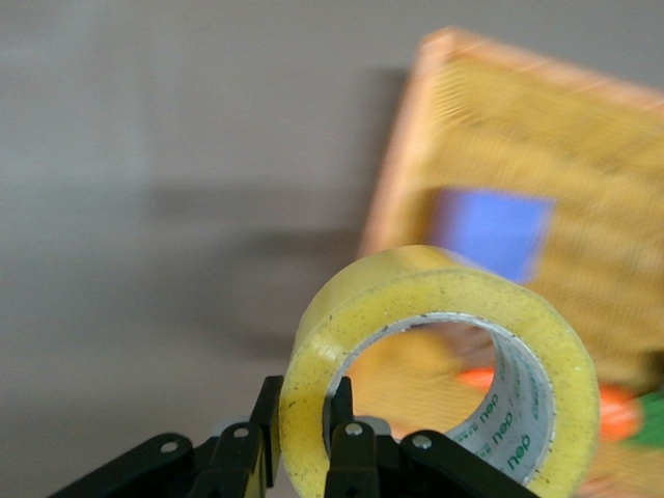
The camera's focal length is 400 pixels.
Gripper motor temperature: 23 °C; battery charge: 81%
Question: Give me the depth of the point at (265,367). [centimetres]
Answer: 36.3 cm.

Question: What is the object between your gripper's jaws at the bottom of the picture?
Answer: A roll of yellowish tape

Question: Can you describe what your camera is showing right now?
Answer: A black gripper holds a roll of yellowish tape above a grey surface, with a blurry, woven-looking tan container holding a blue square and some orange and green items behind it.

Question: Quick one: depth of the blue-violet square at (490,229)? [centimetres]
Answer: 28.0 cm.

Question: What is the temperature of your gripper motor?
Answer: 23 °C

Question: Let me know the depth of the point at (178,277). [centimetres]
Answer: 35.3 cm.

Question: Find the distance between the blue-violet square at (490,229) and the tape at (442,378). [centimetres]
Answer: 14.6 cm.

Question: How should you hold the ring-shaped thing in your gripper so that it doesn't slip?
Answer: Grip its wall firmly, one finger inside

